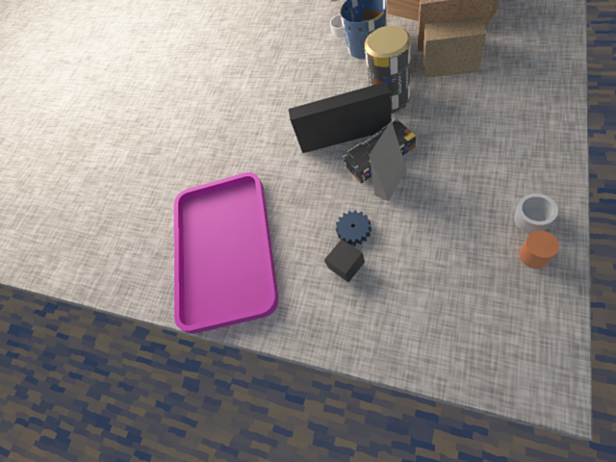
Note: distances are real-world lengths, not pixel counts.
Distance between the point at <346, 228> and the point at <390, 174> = 10 centimeters
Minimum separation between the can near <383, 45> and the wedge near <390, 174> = 10 centimeters
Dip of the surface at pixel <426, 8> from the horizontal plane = 71°
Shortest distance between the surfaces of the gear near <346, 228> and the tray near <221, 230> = 10 centimeters
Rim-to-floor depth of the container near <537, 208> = 3 centimeters
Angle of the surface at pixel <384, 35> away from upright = 90°
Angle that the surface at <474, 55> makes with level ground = 90°
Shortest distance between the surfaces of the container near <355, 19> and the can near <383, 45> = 8 centimeters
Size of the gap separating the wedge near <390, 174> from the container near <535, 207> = 16 centimeters
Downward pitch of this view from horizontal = 60°
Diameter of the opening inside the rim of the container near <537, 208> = 4 centimeters
